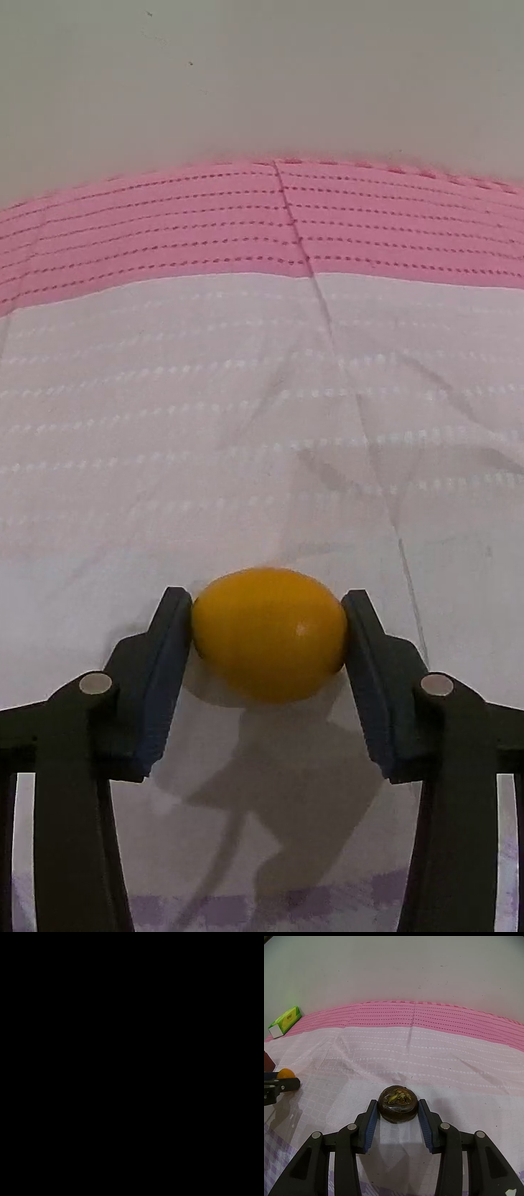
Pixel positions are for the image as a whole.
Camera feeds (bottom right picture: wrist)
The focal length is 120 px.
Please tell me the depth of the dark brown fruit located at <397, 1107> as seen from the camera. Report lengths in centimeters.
Roughly 10.2 cm
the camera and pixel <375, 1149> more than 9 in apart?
No
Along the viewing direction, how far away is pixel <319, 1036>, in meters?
Roughly 0.237 m
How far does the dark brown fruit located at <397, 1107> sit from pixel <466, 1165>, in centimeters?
Roughly 9.0 cm
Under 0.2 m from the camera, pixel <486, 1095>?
Yes
